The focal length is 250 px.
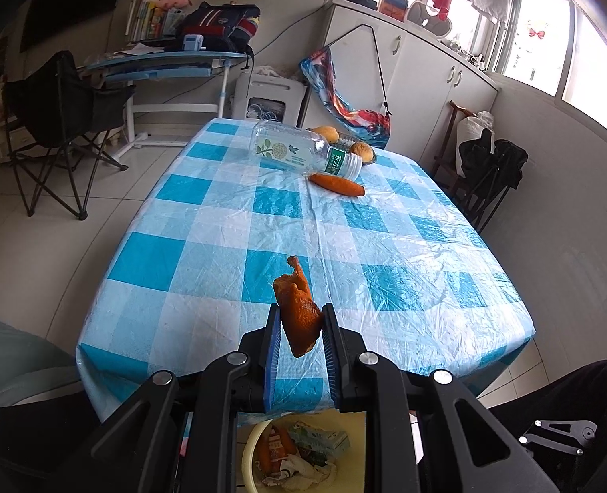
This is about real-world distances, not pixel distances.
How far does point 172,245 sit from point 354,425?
37.7cm

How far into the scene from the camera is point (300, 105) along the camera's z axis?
113.4 cm

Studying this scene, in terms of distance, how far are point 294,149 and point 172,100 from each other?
1367 millimetres

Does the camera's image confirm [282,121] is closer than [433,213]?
No

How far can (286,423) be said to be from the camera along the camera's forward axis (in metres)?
0.392

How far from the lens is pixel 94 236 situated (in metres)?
0.647

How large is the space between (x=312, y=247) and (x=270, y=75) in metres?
1.194

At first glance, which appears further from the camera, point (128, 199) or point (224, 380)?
point (128, 199)

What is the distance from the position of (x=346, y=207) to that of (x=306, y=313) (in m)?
0.215

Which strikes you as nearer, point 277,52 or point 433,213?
point 433,213

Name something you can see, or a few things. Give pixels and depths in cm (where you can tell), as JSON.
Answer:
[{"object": "orange peel", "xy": [298, 309], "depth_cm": 11.1}, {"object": "yellow bin", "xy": [249, 461]}, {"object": "table", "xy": [421, 249], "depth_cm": 27.4}]

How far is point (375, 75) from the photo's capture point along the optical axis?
1016mm

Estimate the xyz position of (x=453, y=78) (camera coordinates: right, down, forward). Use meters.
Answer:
(0.887, -0.991, 0.994)

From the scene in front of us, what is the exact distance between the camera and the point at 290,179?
1.049ft

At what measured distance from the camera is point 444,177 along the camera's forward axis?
1.362m

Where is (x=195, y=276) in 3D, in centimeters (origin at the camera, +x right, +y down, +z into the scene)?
(-8.1, 2.2, 17.3)

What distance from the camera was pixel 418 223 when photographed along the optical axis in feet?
1.057

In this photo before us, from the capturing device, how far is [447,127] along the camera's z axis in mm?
1218
